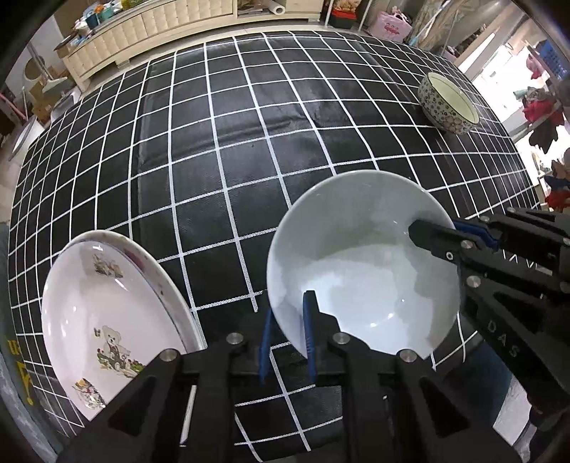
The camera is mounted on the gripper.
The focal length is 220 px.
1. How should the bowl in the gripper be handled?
Hold it firmly but gently by the rim, and keep it steady so it doesn't slip or knock against anything.
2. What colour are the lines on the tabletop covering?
White
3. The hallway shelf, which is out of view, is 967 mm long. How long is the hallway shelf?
The hallway shelf is 967 mm long.
4. What's the z-distance of the spot at (321, 356) from the camera?
I'd estimate 3 inches.
5. Camera-to-spot at (436, 253) range?
Looks like 4 inches.
6. The table at (221, 150) or the glinting white bowl at (360, 260): which one is nearer the camera?
The glinting white bowl is the nearer one.
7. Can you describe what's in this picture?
Black robot grippers reach over a table with a black and white grid pattern, with one holding a shiny white bowl, while plates with cartoon animals sit on the left and a small patterned cup stands near the far corner.
